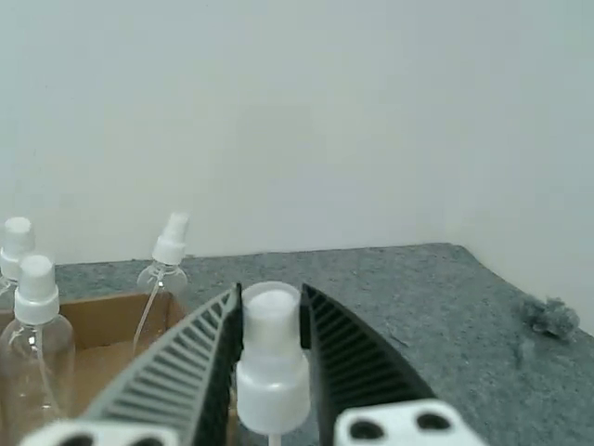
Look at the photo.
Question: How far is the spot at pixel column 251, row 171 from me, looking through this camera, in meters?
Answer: 0.56

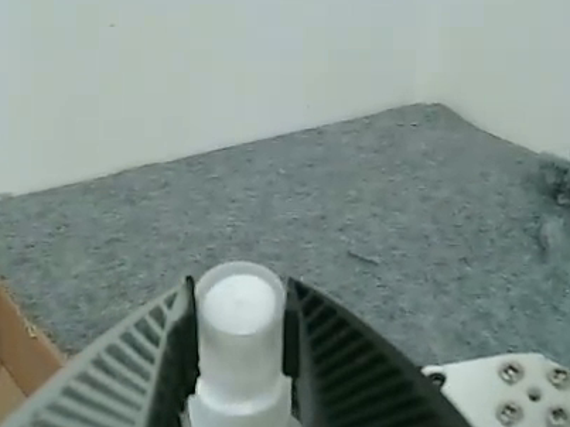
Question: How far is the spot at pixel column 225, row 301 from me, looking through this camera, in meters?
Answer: 0.14

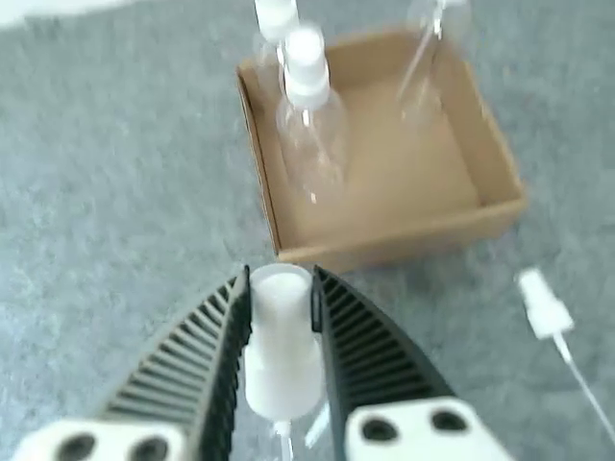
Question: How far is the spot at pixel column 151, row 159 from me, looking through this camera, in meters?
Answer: 0.36

